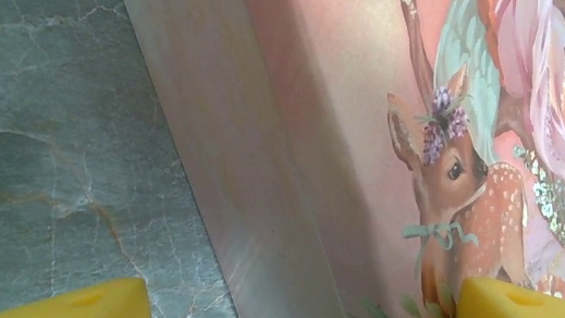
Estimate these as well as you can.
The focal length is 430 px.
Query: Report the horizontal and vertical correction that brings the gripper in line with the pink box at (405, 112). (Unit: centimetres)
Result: right: 2.0 centimeters; up: 4.1 centimeters
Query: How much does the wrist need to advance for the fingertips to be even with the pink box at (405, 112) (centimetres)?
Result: 0.6 centimeters
